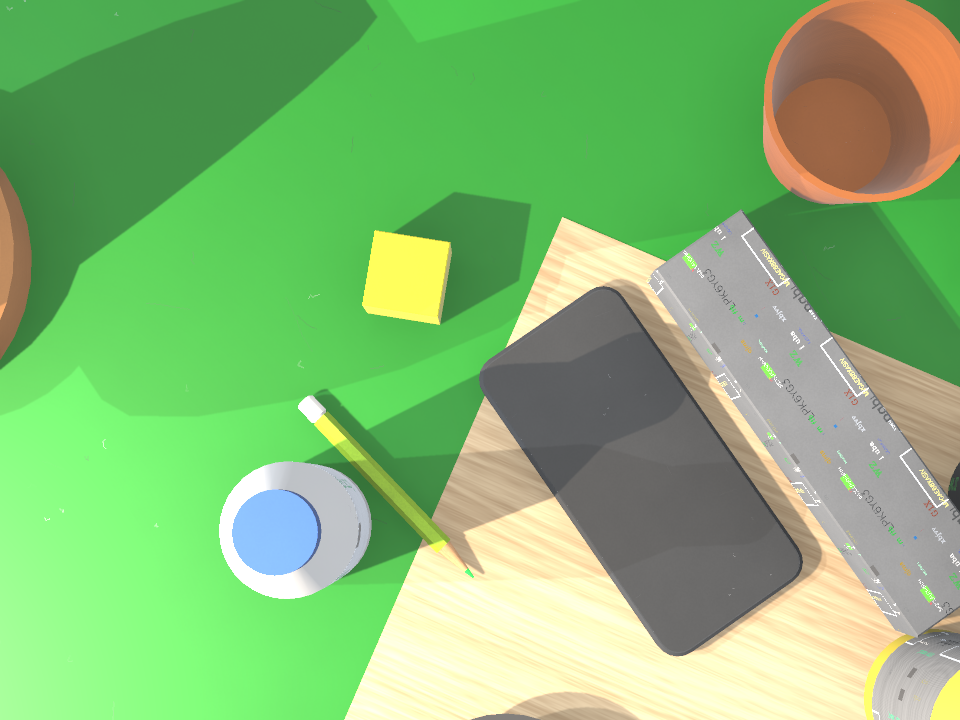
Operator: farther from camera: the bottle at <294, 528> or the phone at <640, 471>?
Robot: The phone
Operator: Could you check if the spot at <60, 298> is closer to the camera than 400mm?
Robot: No
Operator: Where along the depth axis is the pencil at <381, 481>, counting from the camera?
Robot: 698mm
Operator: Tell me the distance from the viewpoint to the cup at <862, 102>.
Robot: 714mm
